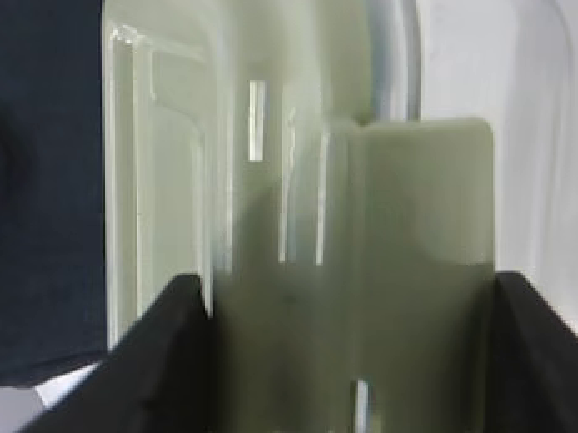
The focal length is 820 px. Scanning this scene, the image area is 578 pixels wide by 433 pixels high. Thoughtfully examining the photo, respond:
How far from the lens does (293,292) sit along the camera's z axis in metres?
0.098

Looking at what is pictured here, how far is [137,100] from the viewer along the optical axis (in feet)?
0.481

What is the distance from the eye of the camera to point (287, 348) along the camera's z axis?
10.0cm

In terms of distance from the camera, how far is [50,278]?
393 millimetres

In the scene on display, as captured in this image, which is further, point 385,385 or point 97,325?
point 97,325

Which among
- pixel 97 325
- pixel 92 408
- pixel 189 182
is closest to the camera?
pixel 92 408

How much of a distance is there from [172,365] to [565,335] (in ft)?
0.149

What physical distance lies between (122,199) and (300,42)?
75 mm

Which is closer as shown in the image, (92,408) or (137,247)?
(92,408)

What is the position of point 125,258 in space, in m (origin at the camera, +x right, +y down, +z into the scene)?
(-0.031, 0.008, 0.161)

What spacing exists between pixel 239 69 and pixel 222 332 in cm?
3.5

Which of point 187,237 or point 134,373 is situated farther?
point 187,237

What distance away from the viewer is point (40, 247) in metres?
0.391

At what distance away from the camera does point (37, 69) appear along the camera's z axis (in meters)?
0.389

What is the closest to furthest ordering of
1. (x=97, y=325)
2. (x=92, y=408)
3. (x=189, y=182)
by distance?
(x=92, y=408) → (x=189, y=182) → (x=97, y=325)

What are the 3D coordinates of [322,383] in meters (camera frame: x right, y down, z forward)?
(0.004, 0.020, 0.097)

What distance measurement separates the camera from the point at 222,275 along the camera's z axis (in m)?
0.107

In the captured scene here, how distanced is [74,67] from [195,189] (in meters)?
0.289

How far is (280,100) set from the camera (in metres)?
0.097

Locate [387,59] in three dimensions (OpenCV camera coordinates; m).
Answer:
(0.011, -0.018, 0.093)

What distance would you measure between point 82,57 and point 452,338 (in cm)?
33.0

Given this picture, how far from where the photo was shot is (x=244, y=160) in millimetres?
101

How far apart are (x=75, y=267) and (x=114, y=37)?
0.262m
